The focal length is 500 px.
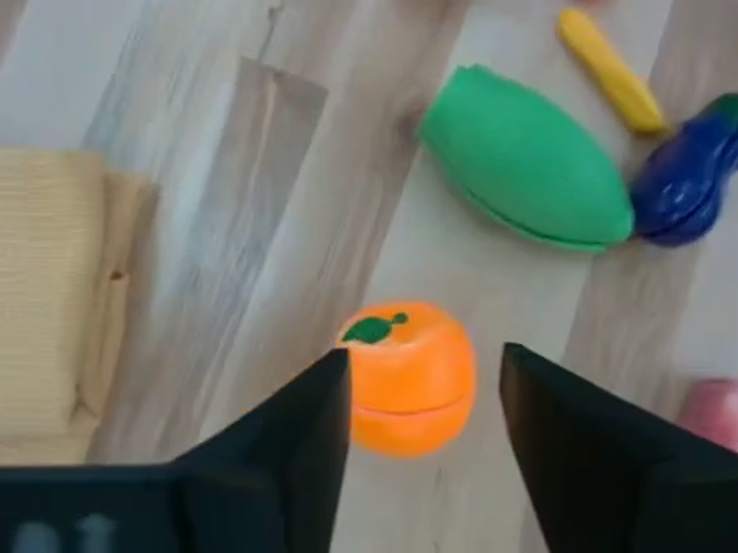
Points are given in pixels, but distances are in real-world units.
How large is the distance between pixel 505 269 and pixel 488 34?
0.105 m

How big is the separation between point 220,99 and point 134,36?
0.045m

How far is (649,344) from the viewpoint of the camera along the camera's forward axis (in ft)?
0.697

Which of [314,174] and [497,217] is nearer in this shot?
[497,217]

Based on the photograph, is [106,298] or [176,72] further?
[176,72]

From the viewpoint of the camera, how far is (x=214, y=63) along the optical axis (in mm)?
212

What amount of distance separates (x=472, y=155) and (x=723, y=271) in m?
0.132

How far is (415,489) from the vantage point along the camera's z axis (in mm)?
202

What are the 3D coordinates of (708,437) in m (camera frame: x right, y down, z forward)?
(0.138, 0.066, 0.198)

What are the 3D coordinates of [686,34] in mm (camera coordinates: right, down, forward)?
(145, -111, 225)

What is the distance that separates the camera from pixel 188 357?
0.661ft

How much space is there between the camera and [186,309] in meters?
0.203

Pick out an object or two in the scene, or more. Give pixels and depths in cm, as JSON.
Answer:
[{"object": "orange", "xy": [408, 377], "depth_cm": 16.0}, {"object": "dark eggplant", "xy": [692, 149], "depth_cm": 19.3}]

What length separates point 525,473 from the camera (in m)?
0.092

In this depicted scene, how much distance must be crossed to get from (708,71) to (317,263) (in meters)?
0.198

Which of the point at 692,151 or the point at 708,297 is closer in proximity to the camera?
the point at 692,151

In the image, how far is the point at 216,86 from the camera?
0.211 metres

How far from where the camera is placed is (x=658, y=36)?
0.734 ft
